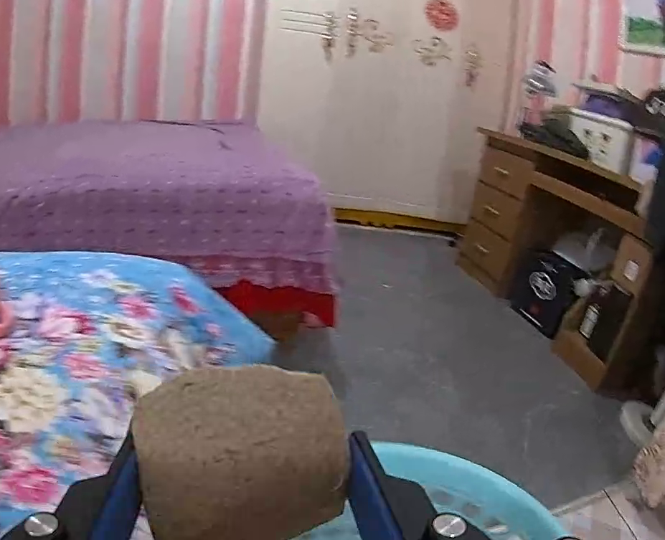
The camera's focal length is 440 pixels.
the camera and the spot at (206, 406) more than 0.08 m apart? yes
Can you estimate how far the spot at (206, 406) is from the spot at (381, 47)? 2.57 m
What distance is the spot at (151, 6) from the camera at? 2.33 m
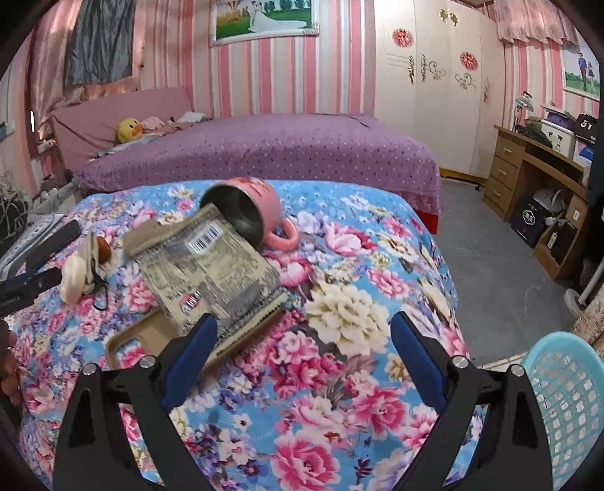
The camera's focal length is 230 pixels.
the camera and the spot at (372, 65) more than 0.7 m apart? yes
Can you estimate how far the spot at (129, 132) is from the spot at (225, 397)? 2.07 m
What distance is the spot at (129, 132) from the camera at? 1.31 m
